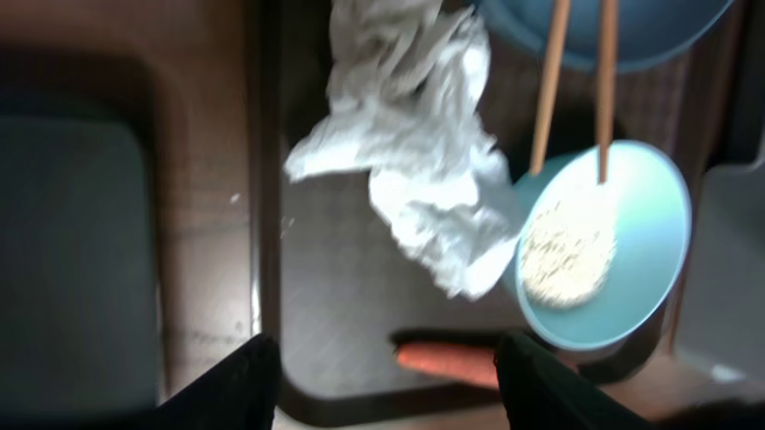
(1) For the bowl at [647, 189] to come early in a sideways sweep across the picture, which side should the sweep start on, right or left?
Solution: right
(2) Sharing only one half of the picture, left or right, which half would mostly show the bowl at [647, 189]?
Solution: right
